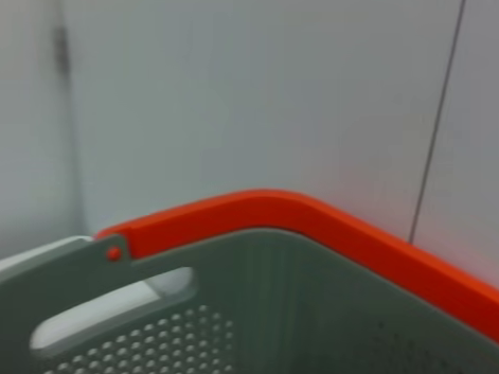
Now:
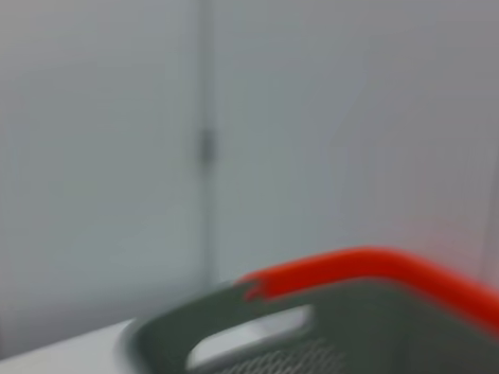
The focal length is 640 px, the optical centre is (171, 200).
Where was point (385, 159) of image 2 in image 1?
[291, 72]
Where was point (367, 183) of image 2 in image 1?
[267, 105]
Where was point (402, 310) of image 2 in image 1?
[305, 271]
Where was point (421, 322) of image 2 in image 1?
[328, 287]
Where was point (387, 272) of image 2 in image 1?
[288, 223]
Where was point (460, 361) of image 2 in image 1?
[376, 338]
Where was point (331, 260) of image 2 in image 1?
[218, 207]
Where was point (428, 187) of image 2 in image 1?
[346, 111]
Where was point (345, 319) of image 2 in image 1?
[235, 281]
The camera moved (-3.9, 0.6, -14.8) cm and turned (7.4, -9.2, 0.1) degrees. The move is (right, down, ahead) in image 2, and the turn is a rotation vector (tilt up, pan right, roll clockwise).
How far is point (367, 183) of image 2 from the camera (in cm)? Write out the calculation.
Match in image 1: (267, 105)
Lens distortion: small
With the camera's turn undone = (267, 105) rotated by (-7.4, 9.2, -0.1) degrees = (374, 186)
Shift in x = 374 − 367 = 7 px, too small to triangulate
Depth by eye ≈ 57.5 cm
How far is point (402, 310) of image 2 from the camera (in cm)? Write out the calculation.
Match in image 1: (305, 271)
Lens distortion: small
With the camera's turn undone = (305, 271) rotated by (-7.4, 9.2, -0.1) degrees = (422, 362)
Shift in y = 362 − 310 = 52 px
Pixels from centre = 362 − 200 = 162 px
Depth = (focal length × move down − pixels from centre × move ahead) ÷ shift = (640 × 0.6 − 162 × (-14.8)) ÷ 52 = (384 − (-2397.6)) ÷ 52 = 2781.6 ÷ 52 = 53.5 cm
